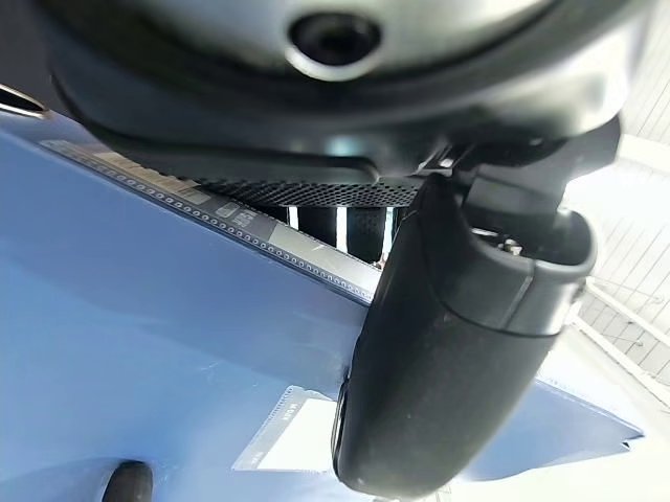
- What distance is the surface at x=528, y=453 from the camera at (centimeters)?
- It's roughly 14.8 cm from the lens.
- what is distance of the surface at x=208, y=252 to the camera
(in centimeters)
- 9.5 cm or so.
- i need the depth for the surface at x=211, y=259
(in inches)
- Maybe 3.8 in.
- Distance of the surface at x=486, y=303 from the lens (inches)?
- Its depth is about 2.4 in.
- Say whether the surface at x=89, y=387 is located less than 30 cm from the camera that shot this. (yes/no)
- Yes
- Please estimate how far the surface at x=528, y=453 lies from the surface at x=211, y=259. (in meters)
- The distance is about 0.162 m.
